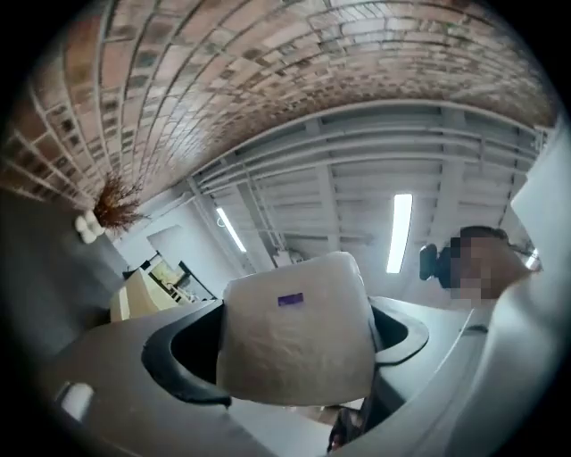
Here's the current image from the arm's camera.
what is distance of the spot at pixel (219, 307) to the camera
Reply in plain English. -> 8.4 centimeters.
